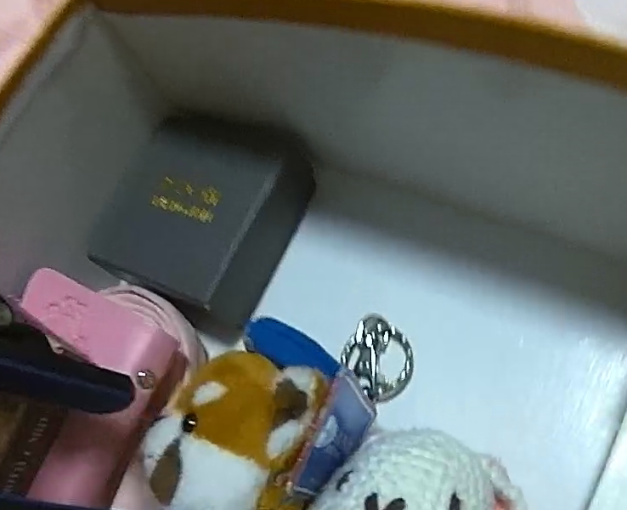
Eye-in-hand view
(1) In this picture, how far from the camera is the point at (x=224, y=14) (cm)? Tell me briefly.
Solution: The estimated depth of the point at (x=224, y=14) from the camera is 19.0 centimetres.
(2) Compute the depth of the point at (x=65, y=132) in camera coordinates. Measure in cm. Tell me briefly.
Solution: Measured from the camera, the point at (x=65, y=132) is 23.8 centimetres away.
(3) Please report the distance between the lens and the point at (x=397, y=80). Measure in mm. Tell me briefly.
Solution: The range from the camera to the point at (x=397, y=80) is 177 millimetres.
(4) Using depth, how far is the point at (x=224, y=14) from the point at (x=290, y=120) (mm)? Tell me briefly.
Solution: The Euclidean distance from the point at (x=224, y=14) to the point at (x=290, y=120) measures 55 millimetres.
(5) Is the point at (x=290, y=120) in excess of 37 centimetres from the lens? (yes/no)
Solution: no
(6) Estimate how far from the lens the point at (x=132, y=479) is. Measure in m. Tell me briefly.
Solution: The distance from the camera to the point at (x=132, y=479) is 0.204 metres.
